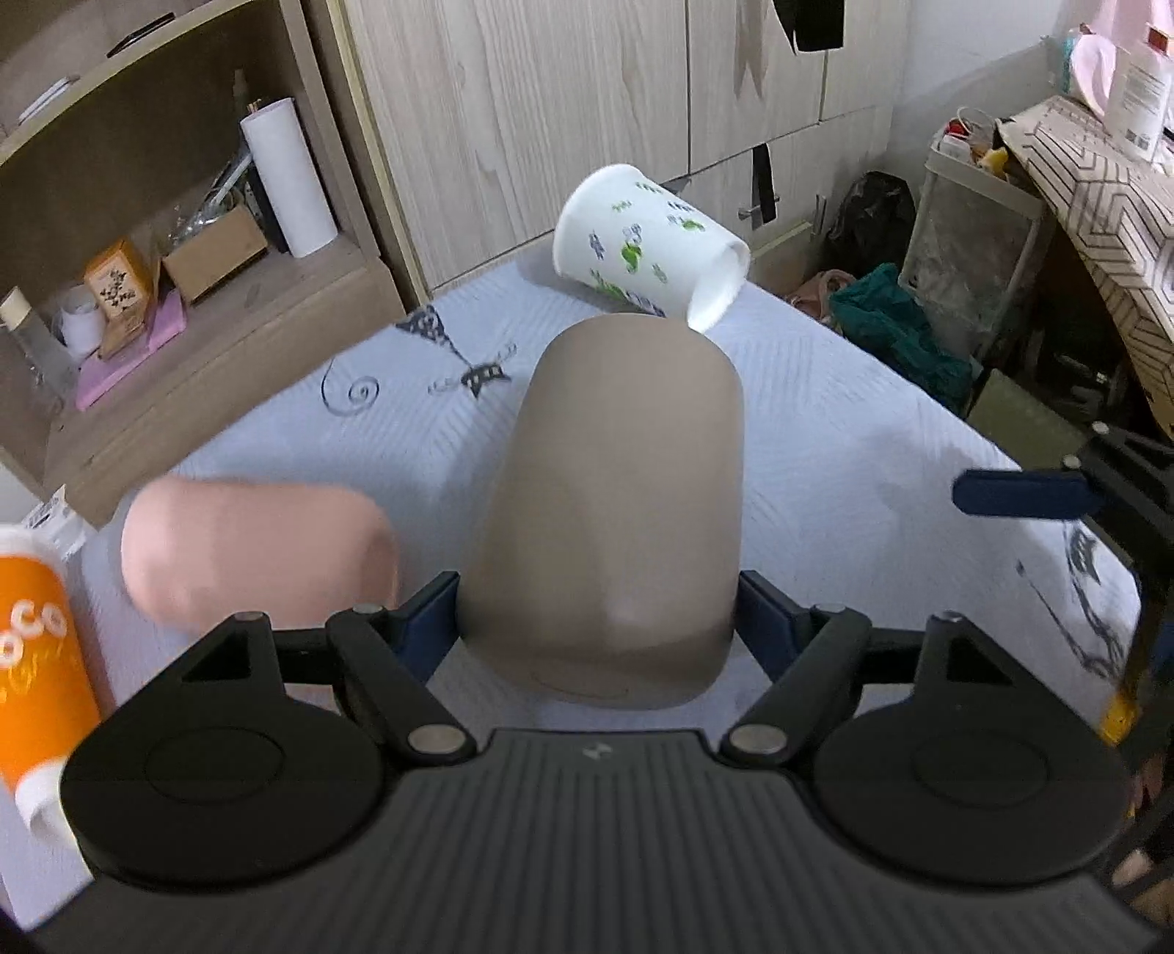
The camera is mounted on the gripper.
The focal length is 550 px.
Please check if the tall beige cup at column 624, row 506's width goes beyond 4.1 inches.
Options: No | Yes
No
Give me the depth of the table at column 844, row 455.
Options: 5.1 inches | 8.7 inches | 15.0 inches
8.7 inches
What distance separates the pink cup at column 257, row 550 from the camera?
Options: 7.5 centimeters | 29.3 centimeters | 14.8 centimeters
14.8 centimeters
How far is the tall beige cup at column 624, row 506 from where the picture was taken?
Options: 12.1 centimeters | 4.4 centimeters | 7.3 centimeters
12.1 centimeters
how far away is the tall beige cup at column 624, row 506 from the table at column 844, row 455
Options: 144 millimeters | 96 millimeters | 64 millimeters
144 millimeters
